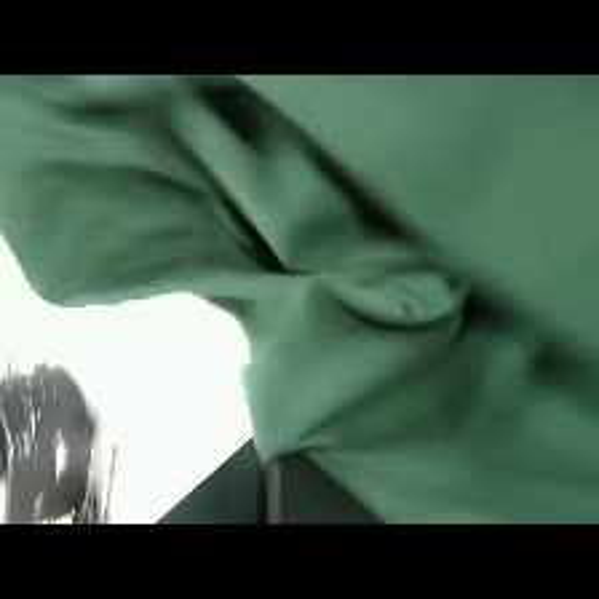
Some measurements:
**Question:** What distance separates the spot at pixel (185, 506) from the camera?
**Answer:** Approximately 13.9 cm.

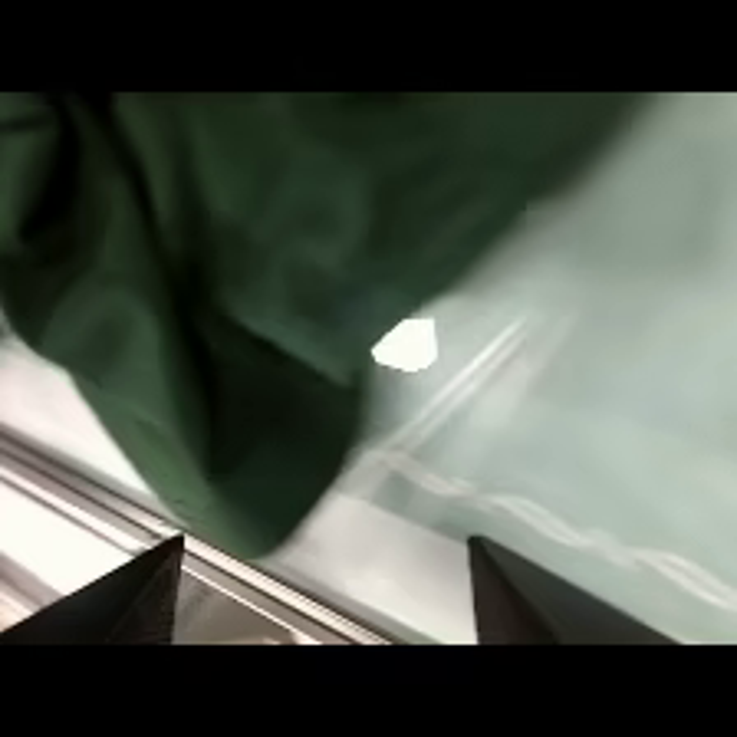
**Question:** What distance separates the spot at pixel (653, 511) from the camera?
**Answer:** Approximately 17.7 cm.

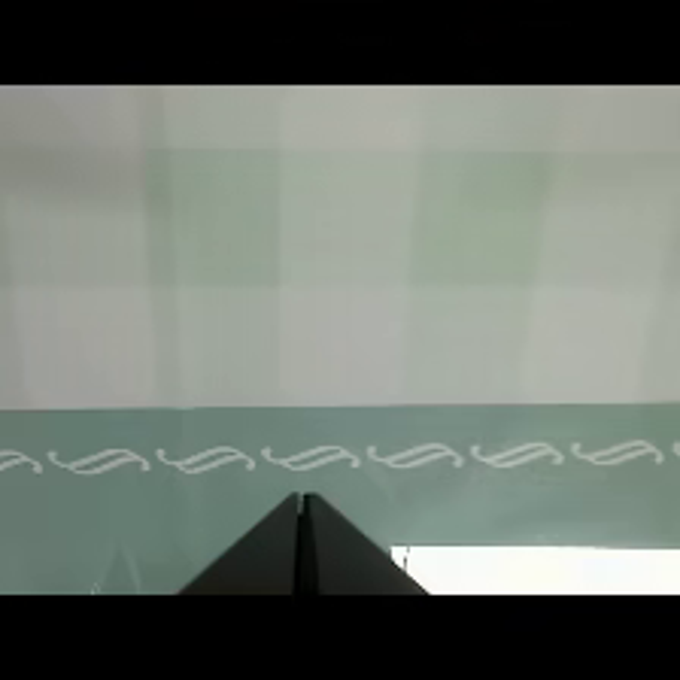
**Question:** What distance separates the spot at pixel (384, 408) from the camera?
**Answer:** Approximately 24.8 cm.

